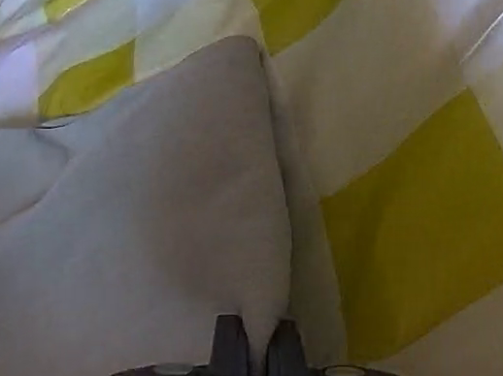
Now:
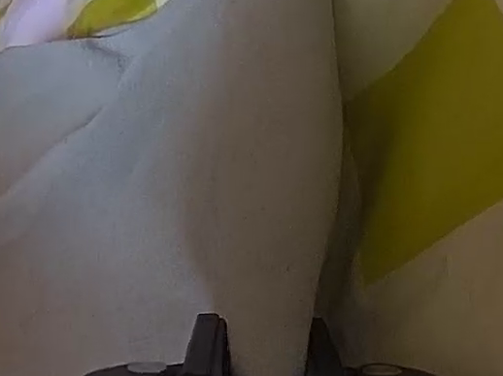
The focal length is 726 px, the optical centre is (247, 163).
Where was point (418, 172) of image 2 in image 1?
[405, 272]
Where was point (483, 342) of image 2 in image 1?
out of view
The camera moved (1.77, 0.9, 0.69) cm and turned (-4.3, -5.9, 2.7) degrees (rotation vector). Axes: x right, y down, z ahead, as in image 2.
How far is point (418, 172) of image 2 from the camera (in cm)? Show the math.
Match in image 1: (405, 272)
Lens distortion: small
Corrected for the turn = (405, 272) rotated by (4.3, 5.9, -2.7) degrees = (488, 210)
Shift in x = 488 − 418 = 70 px
Pixels from centre = 488 − 247 = 241 px
Depth = (focal length × move right − pixels from centre × move ahead) / shift = (726 × 1.77 − 241 × 0.69) / 70 = (1285.02 − 166.29) / 70 = 1118.73 / 70 = 16.0 cm
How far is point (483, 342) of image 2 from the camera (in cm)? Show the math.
Match in image 1: out of view, so can't triangulate
Depth by eye ≈ 12.3 cm
